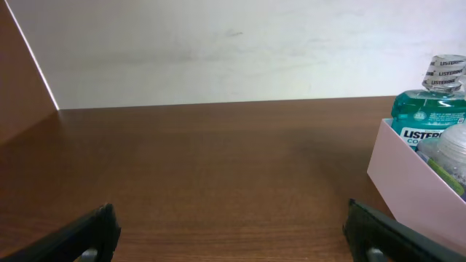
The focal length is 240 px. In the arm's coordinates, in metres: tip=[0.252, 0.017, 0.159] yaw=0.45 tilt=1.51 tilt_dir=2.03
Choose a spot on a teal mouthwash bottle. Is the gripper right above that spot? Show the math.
Teal mouthwash bottle: at (429, 109)
Spot straight below the gripper: below the picture
Error right in the picture: about 0.218 m
Error up in the picture: about 0.175 m
Picture right, in the arm's axes = (cos(yaw), sin(yaw)) = (cos(0.45), sin(0.45)) = (0.900, 0.435)
Picture up, in the arm's axes = (-sin(yaw), cos(yaw)) = (-0.435, 0.900)
Move = error right * picture right + error up * picture up = 0.218 * (0.900, 0.435) + 0.175 * (-0.435, 0.900) = (0.120, 0.252) m
Goal = tip + move = (0.252, 0.017) + (0.120, 0.252) = (0.372, 0.269) m
Distance to move = sqrt(0.120^2 + 0.252^2) = 0.279 m
Lined up (within 0.02 m)? 0.279 >= 0.02, so no
